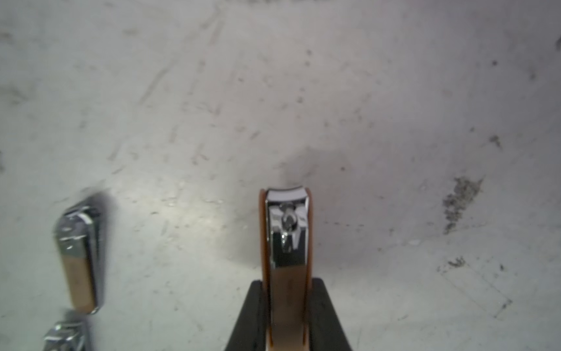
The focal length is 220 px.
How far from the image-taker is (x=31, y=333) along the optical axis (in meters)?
0.122

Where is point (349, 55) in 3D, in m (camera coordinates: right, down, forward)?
(0.027, -0.044, 0.085)

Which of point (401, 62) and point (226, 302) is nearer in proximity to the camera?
point (401, 62)

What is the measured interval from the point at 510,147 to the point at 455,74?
0.042m

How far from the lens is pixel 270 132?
0.307 ft

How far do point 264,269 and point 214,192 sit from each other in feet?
0.128

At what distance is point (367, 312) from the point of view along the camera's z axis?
4.70 inches

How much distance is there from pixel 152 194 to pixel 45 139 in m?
0.048

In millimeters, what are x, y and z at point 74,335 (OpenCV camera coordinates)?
(-101, 73, 113)

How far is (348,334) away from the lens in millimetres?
123

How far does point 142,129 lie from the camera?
0.093m

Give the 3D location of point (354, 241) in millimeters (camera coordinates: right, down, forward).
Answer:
(36, 30, 108)

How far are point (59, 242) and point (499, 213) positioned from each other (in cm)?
20.0

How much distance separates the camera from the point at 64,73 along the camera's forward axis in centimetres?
8.7

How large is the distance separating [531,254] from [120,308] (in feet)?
0.699

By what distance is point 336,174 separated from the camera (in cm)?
9.8

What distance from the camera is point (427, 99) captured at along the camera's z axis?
0.090 m

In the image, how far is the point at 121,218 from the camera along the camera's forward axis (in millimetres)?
104

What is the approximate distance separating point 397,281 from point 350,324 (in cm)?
3.4

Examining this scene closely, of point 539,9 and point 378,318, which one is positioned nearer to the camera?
point 539,9

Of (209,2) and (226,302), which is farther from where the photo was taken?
(226,302)
